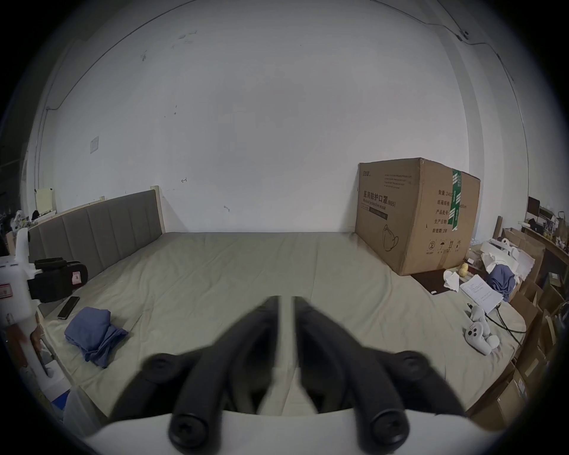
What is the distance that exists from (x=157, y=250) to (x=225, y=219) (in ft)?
1.715

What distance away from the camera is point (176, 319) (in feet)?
1.263

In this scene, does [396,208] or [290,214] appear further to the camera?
[290,214]

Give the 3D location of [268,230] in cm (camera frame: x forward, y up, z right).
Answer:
(119.4, -1.9, -10.9)

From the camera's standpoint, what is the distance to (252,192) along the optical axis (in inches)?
44.00

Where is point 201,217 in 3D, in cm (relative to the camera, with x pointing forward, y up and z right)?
(116.0, 7.7, -61.5)

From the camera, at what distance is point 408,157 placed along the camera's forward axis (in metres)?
1.003

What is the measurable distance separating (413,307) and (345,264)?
35.8 cm

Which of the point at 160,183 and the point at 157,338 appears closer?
the point at 157,338

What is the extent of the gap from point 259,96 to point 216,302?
1.202m

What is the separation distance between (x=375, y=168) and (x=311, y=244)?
581 millimetres

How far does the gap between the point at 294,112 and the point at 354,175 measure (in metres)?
0.591

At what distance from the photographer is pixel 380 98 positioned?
0.863 metres

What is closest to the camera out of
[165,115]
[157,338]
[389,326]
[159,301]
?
[157,338]

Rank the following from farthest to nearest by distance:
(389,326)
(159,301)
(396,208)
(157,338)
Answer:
(396,208) → (159,301) → (389,326) → (157,338)

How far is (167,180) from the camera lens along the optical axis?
1.070m

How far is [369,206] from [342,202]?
233mm

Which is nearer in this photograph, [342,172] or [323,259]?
[323,259]

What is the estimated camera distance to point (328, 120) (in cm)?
95.5

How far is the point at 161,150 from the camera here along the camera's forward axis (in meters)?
0.995

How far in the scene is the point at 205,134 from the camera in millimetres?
983

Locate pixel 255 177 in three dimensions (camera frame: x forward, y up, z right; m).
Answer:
(1.087, 0.337, -0.192)

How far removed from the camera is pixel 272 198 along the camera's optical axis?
112.8 cm
